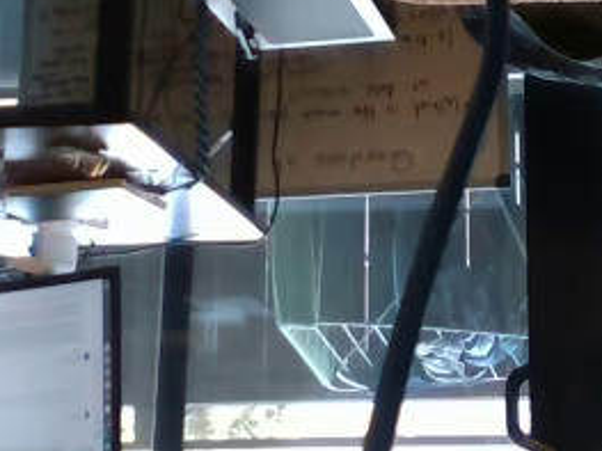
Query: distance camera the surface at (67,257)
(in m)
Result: 2.20
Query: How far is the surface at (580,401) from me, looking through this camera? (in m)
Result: 2.42
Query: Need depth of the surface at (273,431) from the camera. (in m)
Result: 2.79
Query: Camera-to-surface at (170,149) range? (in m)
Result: 1.88
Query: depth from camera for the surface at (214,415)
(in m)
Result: 2.77
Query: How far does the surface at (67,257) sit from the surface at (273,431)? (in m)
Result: 0.75
